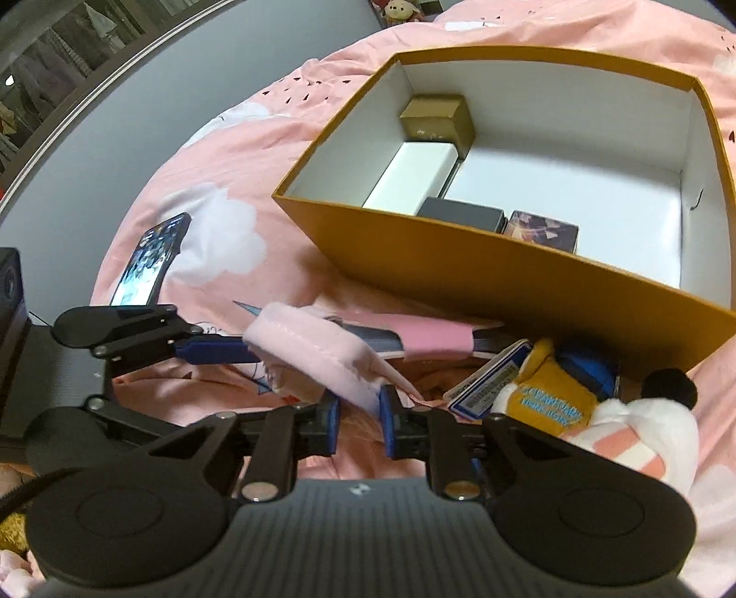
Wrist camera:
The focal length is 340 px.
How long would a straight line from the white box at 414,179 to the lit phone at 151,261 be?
Around 10.1 inches.

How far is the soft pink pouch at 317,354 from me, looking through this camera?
Around 5.0 inches.

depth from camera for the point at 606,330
Around 5.9 inches.

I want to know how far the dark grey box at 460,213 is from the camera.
Around 10.4 inches.

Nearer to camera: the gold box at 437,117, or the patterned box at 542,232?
The patterned box.

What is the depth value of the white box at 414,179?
Around 12.1 inches.

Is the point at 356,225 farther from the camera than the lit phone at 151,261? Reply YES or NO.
NO.

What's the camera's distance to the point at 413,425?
Around 4.0 inches.

